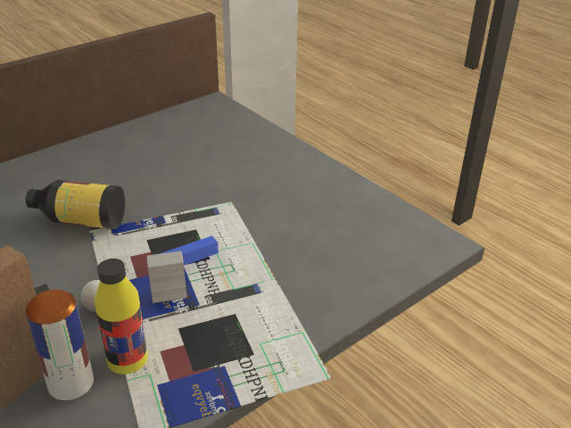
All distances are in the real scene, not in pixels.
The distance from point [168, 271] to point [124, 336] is 13.4 cm.
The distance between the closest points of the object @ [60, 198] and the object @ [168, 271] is 14.5 cm.
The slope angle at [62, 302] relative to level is 0 deg.
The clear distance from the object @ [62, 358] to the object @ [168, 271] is 13.3 cm.
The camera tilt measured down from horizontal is 36 deg.
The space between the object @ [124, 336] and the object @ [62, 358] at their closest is 2.1 cm.
